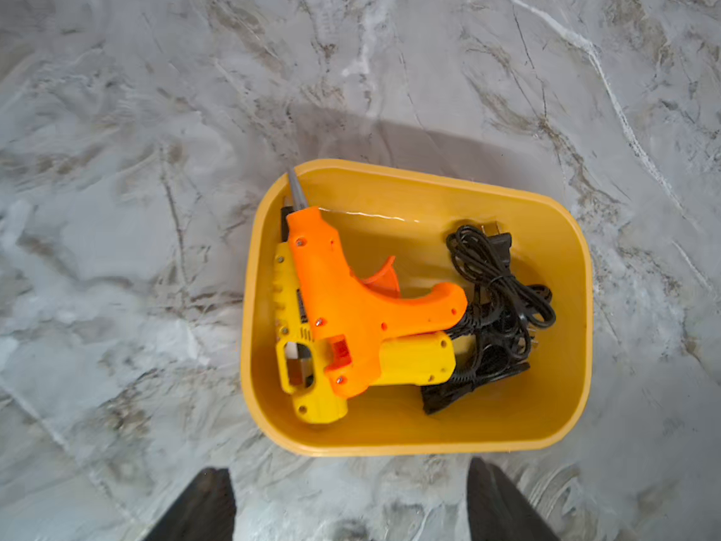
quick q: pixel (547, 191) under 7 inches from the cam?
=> nope
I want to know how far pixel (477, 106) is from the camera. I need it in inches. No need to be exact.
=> 15 inches
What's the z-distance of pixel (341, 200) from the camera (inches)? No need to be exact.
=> 12 inches
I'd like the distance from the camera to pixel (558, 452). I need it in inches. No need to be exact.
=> 15 inches
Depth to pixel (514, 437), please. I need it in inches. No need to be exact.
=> 12 inches
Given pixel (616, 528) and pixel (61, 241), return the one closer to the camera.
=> pixel (61, 241)
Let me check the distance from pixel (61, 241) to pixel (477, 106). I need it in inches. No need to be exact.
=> 13 inches
